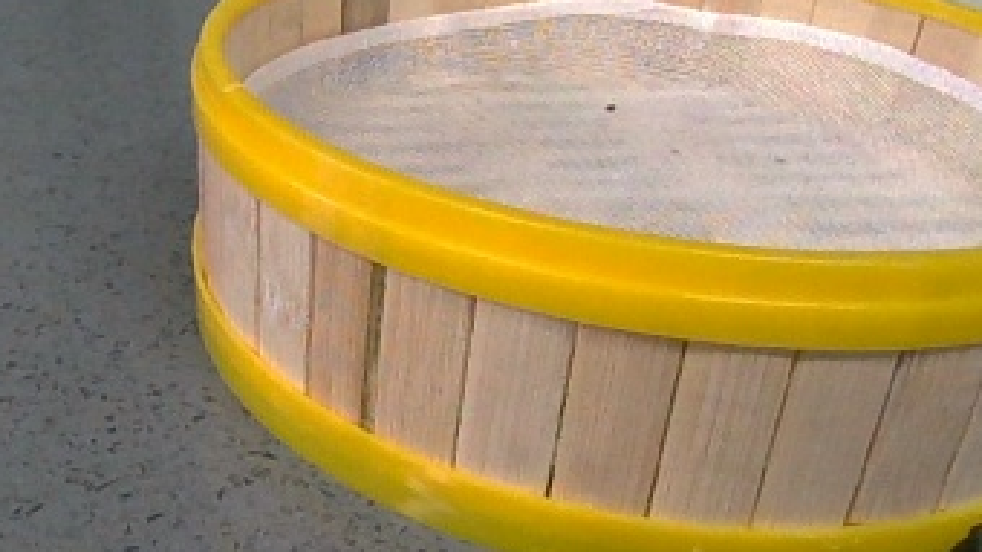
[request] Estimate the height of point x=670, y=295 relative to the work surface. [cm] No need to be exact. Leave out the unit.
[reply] 6
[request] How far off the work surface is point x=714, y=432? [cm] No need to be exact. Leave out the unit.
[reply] 3
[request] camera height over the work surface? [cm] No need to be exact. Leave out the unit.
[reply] 14
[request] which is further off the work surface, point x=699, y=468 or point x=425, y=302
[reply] point x=425, y=302
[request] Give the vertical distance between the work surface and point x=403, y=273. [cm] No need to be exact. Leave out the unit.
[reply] 5
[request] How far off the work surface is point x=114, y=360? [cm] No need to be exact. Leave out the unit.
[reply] 0
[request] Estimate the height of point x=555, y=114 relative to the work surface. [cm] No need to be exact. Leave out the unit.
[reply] 3
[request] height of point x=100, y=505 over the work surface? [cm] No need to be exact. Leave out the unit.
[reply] 0
